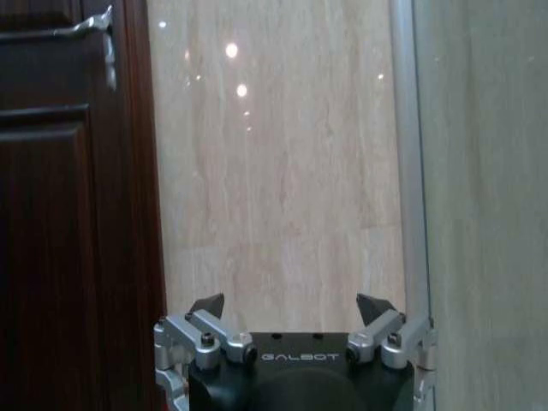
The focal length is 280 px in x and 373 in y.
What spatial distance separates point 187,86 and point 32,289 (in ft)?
1.75

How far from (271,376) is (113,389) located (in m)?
0.73

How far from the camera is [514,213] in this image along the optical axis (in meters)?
0.61

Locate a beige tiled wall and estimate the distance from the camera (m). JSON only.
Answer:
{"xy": [274, 171], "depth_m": 0.586}

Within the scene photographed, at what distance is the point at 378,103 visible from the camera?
60.3 cm

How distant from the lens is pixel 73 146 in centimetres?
65.9

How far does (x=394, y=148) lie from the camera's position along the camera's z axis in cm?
60.2

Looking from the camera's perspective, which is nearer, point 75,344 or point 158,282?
point 158,282

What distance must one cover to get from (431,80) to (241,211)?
0.45 metres

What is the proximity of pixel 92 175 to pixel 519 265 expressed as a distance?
1004 millimetres

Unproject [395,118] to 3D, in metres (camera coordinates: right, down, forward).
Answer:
(0.256, -0.147, 0.605)

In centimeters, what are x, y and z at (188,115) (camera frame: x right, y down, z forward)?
(-18.9, -14.6, 57.6)

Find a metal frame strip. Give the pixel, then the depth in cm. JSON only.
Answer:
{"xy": [409, 163], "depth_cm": 57.6}

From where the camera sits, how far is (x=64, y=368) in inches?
25.92

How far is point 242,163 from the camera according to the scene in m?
0.58

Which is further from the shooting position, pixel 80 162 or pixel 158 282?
pixel 80 162

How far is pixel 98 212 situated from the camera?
26.07 inches

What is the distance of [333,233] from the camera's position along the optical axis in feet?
1.94
